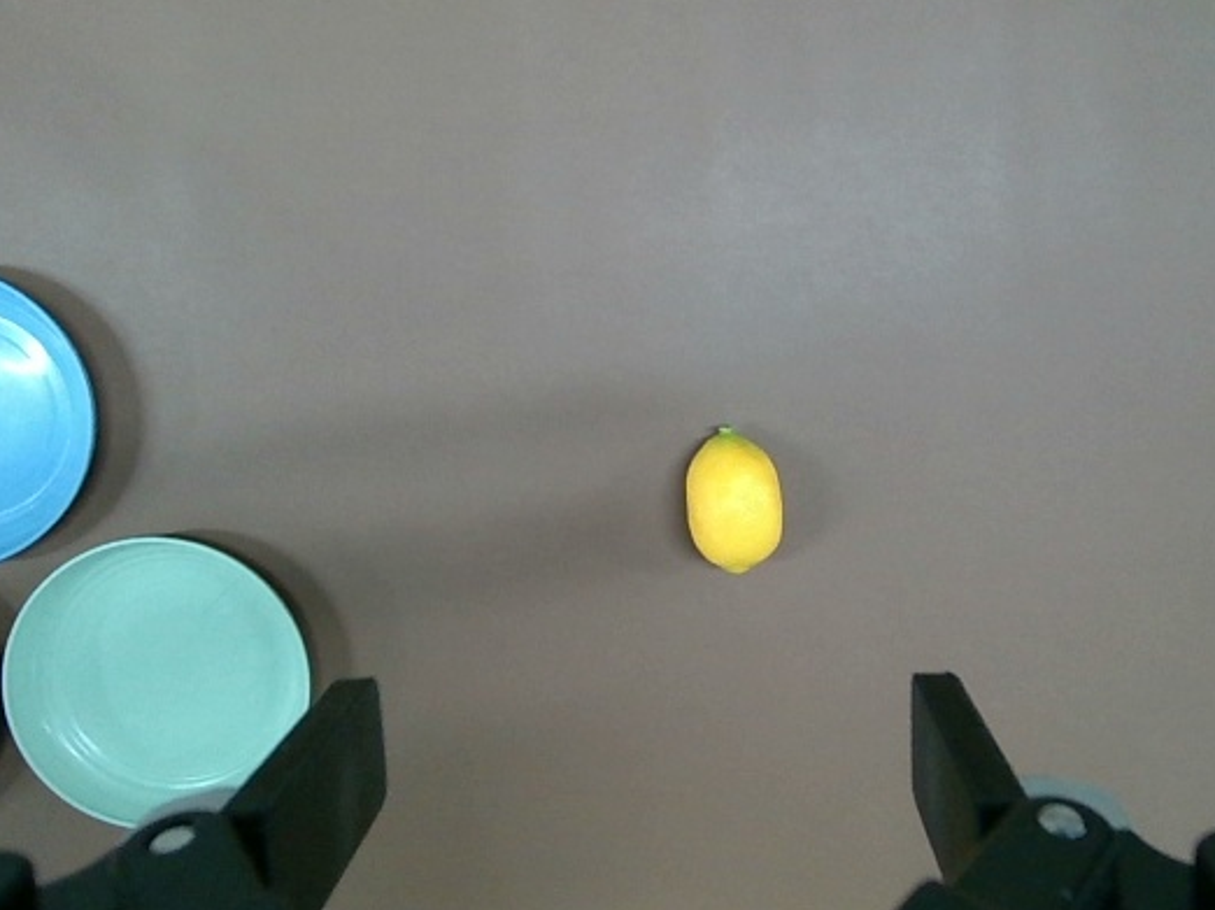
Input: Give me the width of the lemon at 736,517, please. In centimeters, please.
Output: 5.9 cm
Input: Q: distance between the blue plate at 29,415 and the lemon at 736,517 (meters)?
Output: 0.468 m
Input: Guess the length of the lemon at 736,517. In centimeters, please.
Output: 8.9 cm
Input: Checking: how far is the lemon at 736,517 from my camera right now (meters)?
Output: 0.562 m
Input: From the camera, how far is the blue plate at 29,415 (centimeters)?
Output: 58.5 cm
